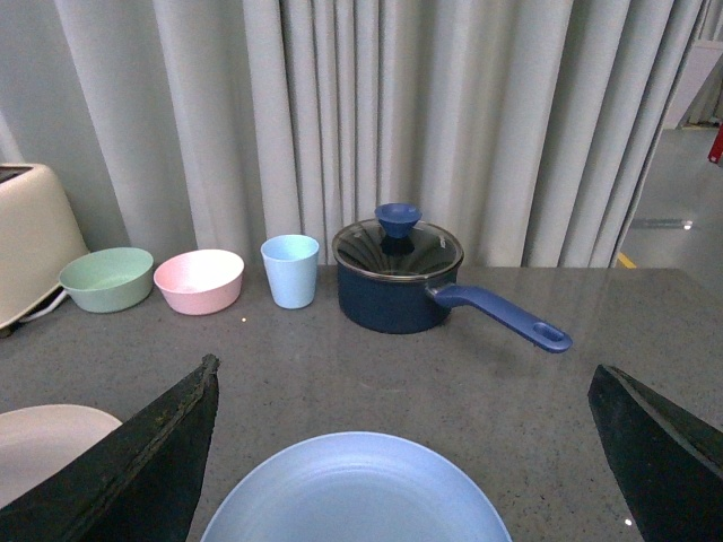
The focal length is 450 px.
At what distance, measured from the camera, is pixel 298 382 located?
0.488 metres

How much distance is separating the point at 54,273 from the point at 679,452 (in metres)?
0.716

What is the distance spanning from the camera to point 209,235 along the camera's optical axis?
684 millimetres

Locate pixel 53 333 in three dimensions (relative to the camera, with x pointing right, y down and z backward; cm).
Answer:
(-38.5, 7.1, -55.6)

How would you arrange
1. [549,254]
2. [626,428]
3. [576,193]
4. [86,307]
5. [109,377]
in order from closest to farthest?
[626,428] → [109,377] → [86,307] → [576,193] → [549,254]

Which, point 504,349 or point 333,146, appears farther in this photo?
point 333,146

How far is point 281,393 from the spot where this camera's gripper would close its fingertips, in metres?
0.398

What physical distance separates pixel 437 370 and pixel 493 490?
0.494ft

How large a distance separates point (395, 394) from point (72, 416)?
0.308 meters

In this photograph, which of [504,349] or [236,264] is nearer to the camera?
[504,349]

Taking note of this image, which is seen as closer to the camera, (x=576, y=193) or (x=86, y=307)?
(x=86, y=307)

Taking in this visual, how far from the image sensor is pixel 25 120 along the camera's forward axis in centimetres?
60.9

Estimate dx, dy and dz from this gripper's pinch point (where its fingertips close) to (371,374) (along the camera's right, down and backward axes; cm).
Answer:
(0.2, 8.6, -40.0)

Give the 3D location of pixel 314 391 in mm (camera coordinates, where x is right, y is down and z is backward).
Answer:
(-50, 122, -476)

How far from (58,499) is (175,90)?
1.979 ft

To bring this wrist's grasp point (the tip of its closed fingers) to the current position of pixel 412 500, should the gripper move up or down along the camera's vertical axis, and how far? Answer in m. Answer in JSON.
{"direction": "down", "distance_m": 0.160}

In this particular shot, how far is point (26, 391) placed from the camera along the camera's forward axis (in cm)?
47.2

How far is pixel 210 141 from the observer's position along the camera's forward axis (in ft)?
2.005

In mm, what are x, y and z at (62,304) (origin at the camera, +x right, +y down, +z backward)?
(-410, 38, -611)

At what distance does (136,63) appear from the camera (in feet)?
1.916

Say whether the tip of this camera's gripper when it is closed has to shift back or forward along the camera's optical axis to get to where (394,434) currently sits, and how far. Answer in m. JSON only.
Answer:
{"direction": "forward", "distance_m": 0.330}

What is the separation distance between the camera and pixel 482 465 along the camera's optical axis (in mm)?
400

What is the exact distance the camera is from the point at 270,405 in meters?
0.458

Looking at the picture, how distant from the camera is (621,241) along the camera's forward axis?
711mm

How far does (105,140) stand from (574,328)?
672 mm

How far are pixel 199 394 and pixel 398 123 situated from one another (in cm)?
57.3

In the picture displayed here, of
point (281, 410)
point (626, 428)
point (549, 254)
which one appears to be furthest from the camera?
point (549, 254)
